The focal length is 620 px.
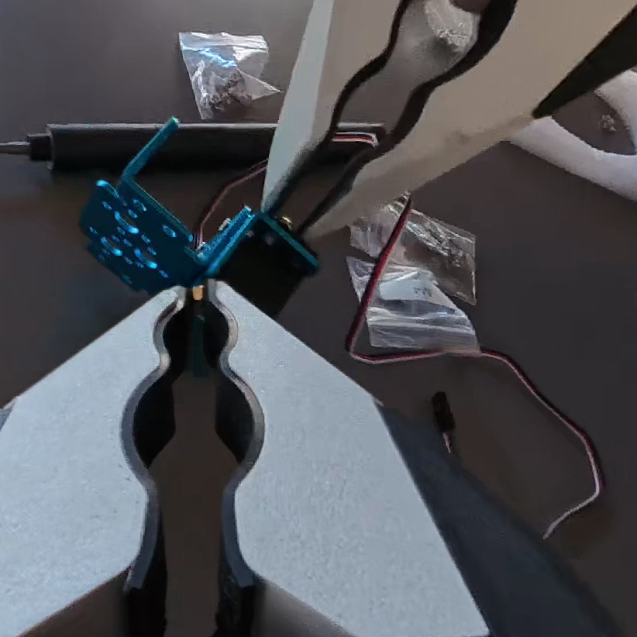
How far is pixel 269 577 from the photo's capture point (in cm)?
6.9

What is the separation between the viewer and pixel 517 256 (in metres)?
0.32

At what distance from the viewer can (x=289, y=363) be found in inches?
4.20

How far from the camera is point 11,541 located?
2.67 inches

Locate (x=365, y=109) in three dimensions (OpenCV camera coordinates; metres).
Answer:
(0.019, -0.105, 0.334)

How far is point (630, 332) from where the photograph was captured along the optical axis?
12.58 inches

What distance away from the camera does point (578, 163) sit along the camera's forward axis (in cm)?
37.7

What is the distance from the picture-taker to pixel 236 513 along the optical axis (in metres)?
0.08

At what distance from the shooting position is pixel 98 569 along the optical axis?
0.07 meters

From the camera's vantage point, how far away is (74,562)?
67 millimetres
